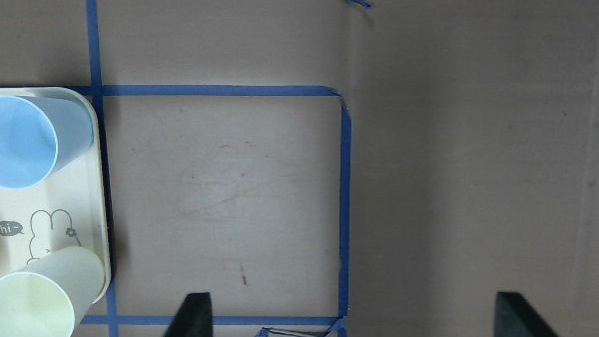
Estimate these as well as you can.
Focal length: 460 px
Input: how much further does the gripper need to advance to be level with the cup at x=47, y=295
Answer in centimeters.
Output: 28.1 centimeters
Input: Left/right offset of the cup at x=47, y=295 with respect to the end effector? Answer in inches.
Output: left: 11.3 inches
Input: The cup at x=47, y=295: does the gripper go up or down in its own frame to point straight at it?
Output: down
